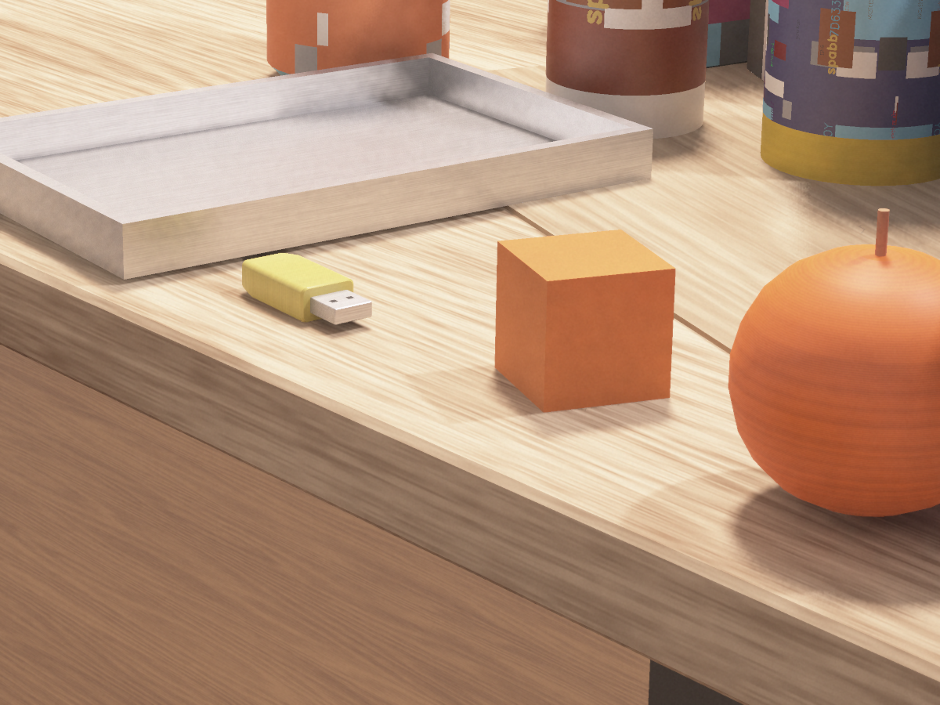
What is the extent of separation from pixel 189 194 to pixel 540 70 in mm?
211

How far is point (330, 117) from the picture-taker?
2.944ft

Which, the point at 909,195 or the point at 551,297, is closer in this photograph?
the point at 551,297

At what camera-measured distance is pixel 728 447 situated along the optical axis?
0.634 m

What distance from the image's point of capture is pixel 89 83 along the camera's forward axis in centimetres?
95.5

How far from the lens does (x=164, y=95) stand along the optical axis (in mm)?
869

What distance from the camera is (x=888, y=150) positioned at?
2.750ft

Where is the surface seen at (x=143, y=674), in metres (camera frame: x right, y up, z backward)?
(-0.256, -0.253, -2.099)

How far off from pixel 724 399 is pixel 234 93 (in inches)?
10.91

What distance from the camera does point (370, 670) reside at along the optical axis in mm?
2113

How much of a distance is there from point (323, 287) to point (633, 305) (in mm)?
100

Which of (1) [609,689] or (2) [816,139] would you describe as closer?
(2) [816,139]

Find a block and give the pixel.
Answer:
(583, 319)

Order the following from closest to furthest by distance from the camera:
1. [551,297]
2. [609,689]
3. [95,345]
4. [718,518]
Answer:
[718,518] → [551,297] → [95,345] → [609,689]

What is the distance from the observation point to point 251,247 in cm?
76.3

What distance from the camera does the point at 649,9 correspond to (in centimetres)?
87.5

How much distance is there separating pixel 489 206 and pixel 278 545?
5.093 ft

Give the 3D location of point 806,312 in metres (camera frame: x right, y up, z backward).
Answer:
(0.072, 0.008, -0.569)
